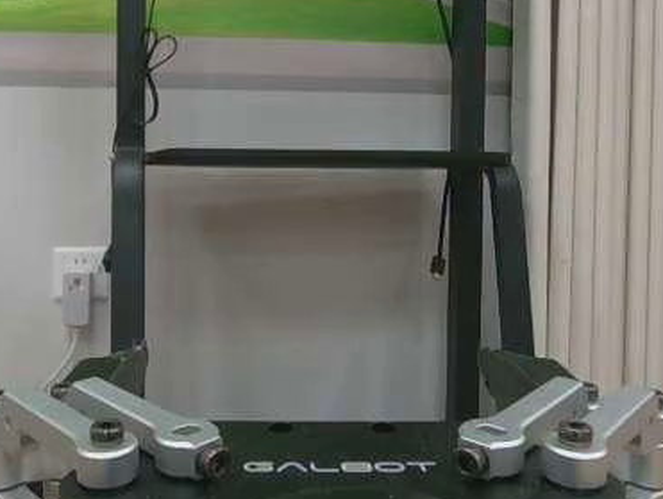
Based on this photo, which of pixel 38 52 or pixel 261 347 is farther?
pixel 261 347

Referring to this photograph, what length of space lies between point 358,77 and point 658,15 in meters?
0.47

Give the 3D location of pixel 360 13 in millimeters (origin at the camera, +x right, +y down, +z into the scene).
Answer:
(47, -390, 1137)

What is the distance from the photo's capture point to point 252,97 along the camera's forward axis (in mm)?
1118

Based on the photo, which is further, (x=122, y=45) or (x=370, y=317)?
(x=370, y=317)

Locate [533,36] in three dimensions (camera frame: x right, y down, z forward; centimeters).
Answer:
(31.1, -32.9, 108.0)

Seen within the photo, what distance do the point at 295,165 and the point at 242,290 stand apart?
353 mm

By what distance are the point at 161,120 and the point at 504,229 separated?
21.69 inches

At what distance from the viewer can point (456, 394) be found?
114.1 cm

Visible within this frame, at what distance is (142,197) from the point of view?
855 millimetres

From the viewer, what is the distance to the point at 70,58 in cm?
104.8

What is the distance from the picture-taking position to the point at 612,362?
1.15 m

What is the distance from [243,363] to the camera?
1170mm

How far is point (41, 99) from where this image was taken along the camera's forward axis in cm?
104.6

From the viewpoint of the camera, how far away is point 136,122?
0.94 m

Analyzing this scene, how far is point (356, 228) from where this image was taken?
1182 millimetres

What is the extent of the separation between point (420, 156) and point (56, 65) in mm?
587

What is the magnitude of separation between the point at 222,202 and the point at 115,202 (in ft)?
0.97

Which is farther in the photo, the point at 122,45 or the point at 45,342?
the point at 45,342

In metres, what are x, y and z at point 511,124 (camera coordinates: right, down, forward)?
(0.299, -0.209, 1.174)

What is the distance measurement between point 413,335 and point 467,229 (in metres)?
0.23

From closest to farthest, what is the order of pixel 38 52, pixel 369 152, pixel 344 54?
1. pixel 369 152
2. pixel 38 52
3. pixel 344 54

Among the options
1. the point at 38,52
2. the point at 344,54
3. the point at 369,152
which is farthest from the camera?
the point at 344,54
